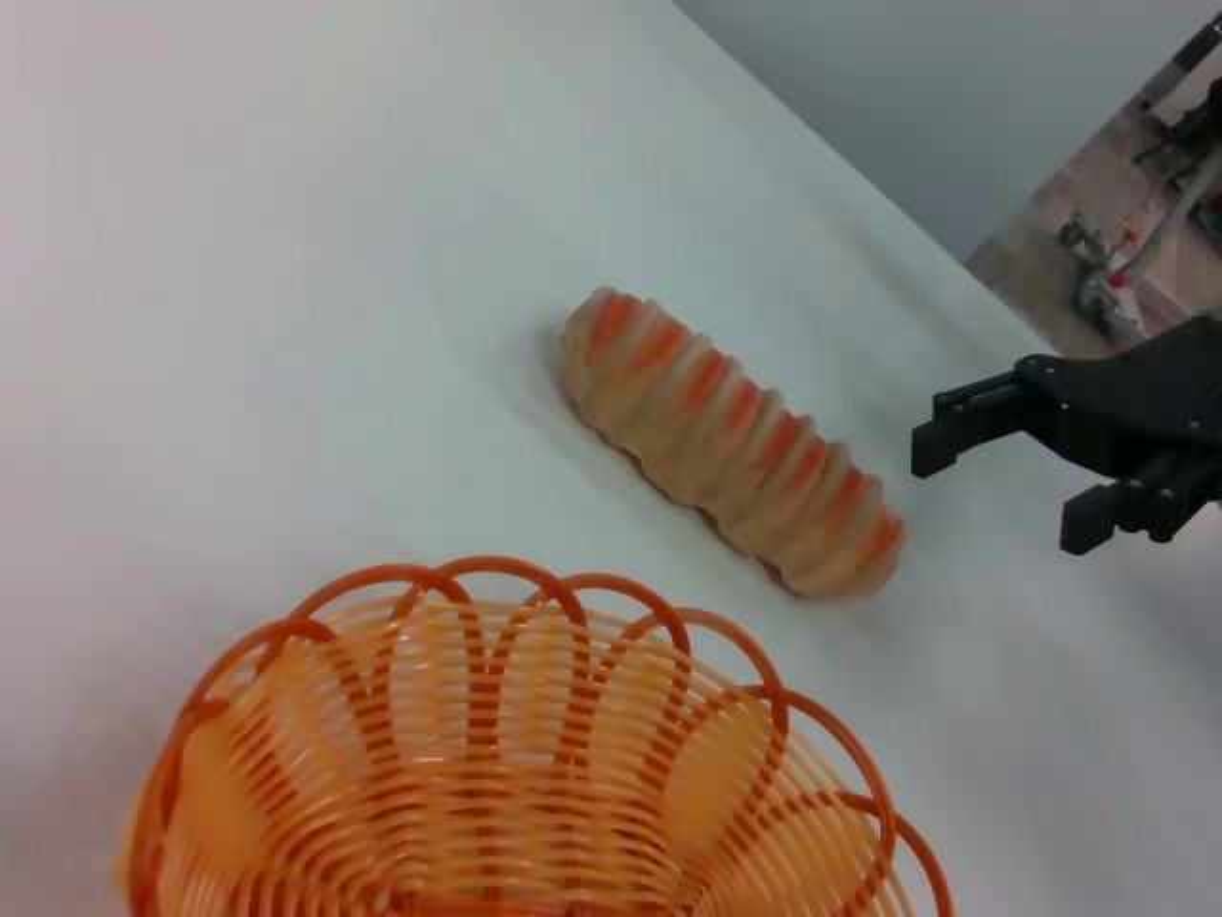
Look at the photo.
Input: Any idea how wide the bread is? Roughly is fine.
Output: Maybe 5 cm.
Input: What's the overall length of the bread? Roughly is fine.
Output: It measures roughly 14 cm.
